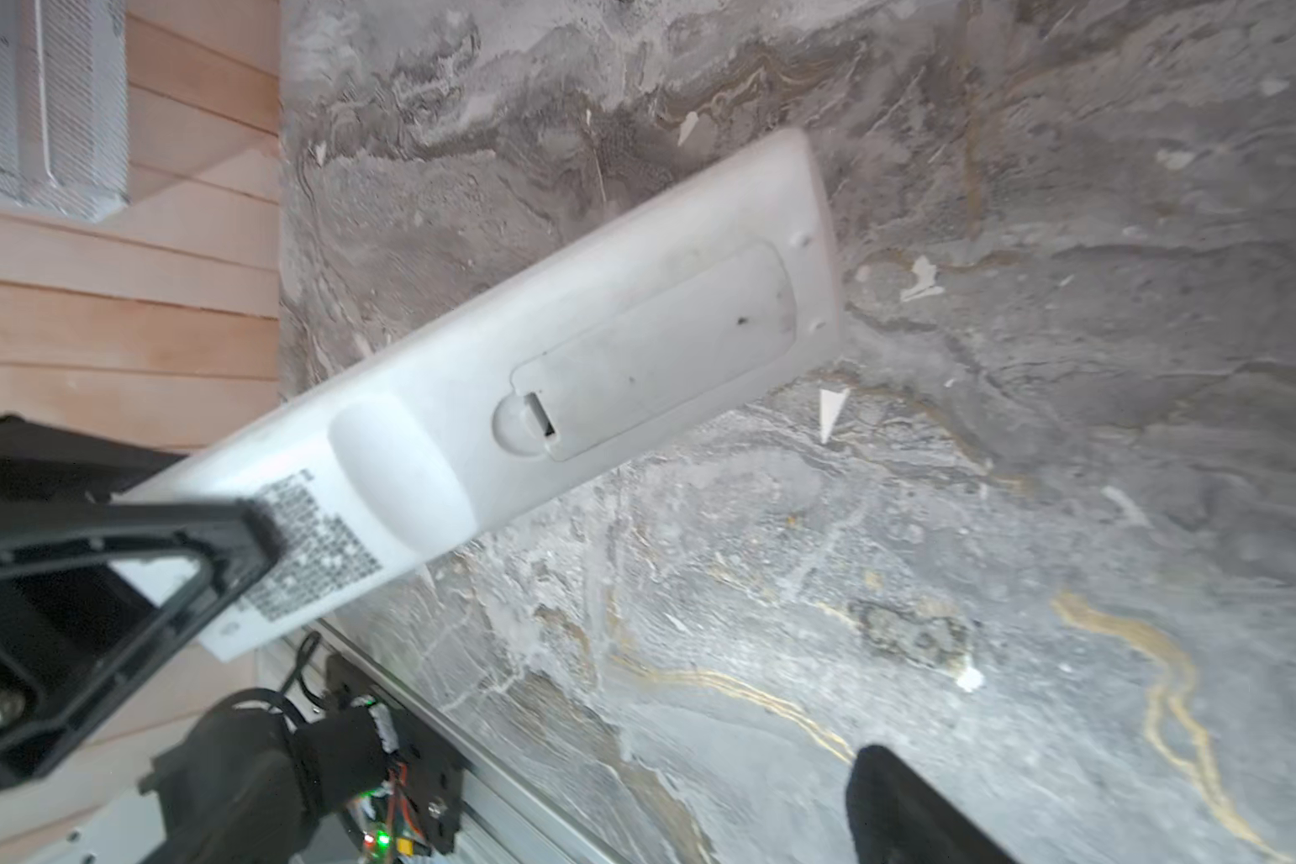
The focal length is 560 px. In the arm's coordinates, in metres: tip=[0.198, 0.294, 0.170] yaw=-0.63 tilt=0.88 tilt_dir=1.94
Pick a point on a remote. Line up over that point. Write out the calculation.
Remote: pixel (564, 359)
Where the gripper would land: (864, 595)
Gap right in the image ≈ -0.018 m
Gap up in the image ≈ 0.069 m
Image right, in the arm's axes = (cos(yaw), sin(yaw)) = (cos(-0.63), sin(-0.63)) = (0.808, -0.589)
Image up, in the arm's axes = (-sin(yaw), cos(yaw)) = (0.589, 0.808)
Move = gap right × image right + gap up × image up = -0.018 × (0.808, -0.589) + 0.069 × (0.589, 0.808) = (0.026, 0.066) m
Target = tip + move = (0.198, 0.294) + (0.026, 0.066) = (0.224, 0.360) m
Length of the move = √(0.026² + 0.066²) = 0.071 m
Lined up before moving (within 0.02 m)? 0.071 ≥ 0.02, so no
